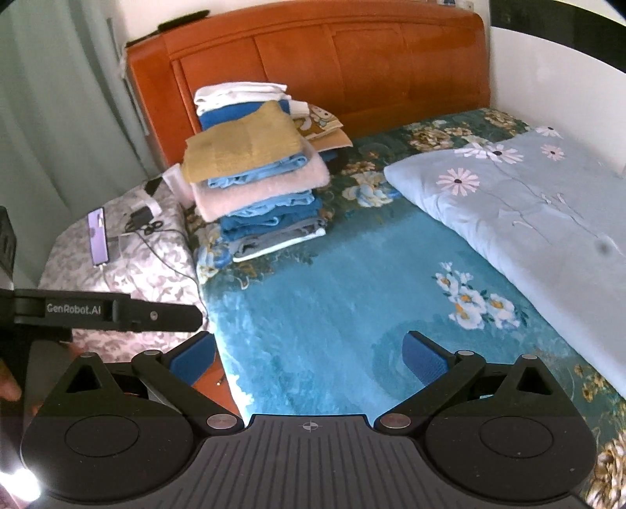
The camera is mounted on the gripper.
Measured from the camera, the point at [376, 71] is 99.6 cm away.
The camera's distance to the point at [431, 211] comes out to 74.5 cm.
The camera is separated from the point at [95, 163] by 87.1 cm.
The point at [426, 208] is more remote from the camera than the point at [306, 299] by 12.5 cm.
